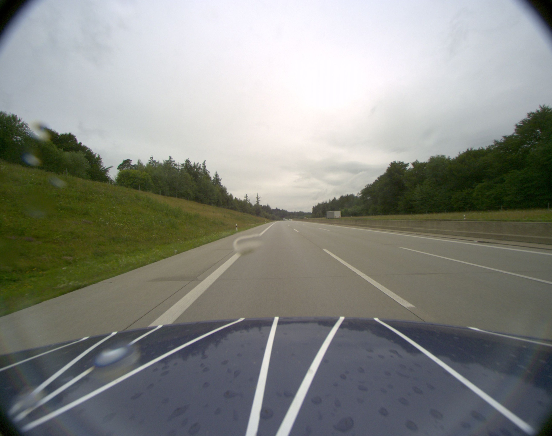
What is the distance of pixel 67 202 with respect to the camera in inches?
510

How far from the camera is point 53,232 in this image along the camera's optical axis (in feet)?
32.1

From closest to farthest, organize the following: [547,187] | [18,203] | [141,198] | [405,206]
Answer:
[18,203], [141,198], [547,187], [405,206]

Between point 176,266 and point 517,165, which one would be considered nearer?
point 176,266

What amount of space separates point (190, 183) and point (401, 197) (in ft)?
258

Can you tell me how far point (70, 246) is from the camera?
9.31 m

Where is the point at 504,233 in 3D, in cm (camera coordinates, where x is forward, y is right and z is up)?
(973, 1142, -66)

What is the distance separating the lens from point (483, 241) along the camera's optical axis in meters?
10.4

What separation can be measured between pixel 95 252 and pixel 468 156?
79.0m

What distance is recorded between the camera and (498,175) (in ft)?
146

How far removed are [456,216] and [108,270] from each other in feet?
158

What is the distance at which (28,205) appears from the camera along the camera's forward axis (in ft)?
37.4

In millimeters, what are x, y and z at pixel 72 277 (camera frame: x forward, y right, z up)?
(5937, -6250, -1753)

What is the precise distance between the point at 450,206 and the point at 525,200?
661 inches

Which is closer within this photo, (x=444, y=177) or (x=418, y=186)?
(x=444, y=177)

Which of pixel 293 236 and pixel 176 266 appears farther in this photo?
pixel 293 236

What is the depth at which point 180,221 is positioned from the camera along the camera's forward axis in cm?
2289

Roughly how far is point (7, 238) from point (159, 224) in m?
10.7

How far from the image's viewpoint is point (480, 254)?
7610 mm

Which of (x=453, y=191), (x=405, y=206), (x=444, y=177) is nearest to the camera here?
(x=453, y=191)

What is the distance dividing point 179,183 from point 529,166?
8388 cm

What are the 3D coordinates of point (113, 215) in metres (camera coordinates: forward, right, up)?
(16.23, -13.69, 0.41)

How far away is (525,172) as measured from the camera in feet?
114
